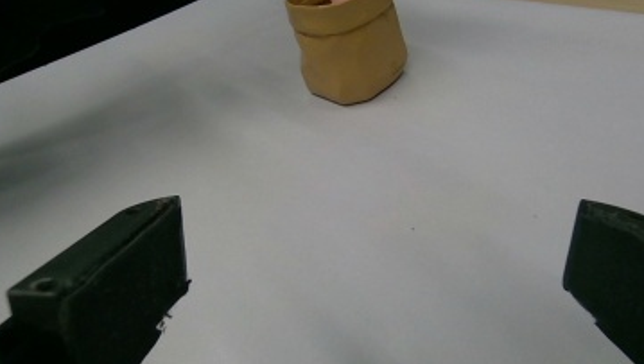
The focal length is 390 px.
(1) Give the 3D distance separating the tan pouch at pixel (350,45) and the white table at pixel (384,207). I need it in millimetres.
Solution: Roughly 118 mm in a straight line.
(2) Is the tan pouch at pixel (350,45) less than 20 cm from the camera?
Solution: no
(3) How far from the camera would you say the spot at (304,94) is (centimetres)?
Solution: Approximately 32.7 cm.
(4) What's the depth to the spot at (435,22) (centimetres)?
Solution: Roughly 37.5 cm from the viewpoint.
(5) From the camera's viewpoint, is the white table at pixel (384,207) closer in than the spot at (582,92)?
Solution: yes
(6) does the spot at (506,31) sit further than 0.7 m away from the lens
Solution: no
